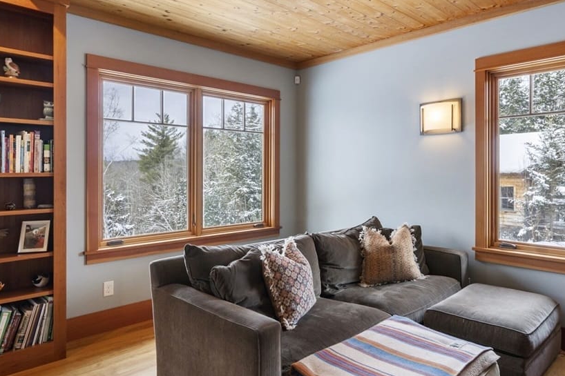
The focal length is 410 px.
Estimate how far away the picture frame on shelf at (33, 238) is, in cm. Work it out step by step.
Edges: (34, 220), (34, 252)
Actual span ≈ 22.3 cm
Apparent span = 252 - 220 = 32 px
Depth = focal length · actual span / apparent span = 410 · 22.3 / 32 = 285.7 cm
